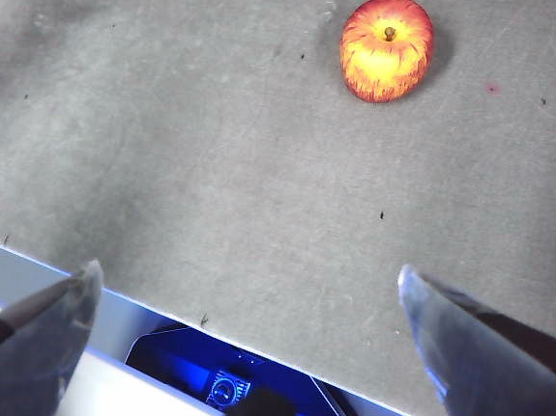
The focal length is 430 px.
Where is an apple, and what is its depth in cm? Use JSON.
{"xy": [387, 36], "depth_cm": 31.5}
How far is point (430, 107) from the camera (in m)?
0.353
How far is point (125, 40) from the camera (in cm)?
45.9
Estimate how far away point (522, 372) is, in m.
0.084
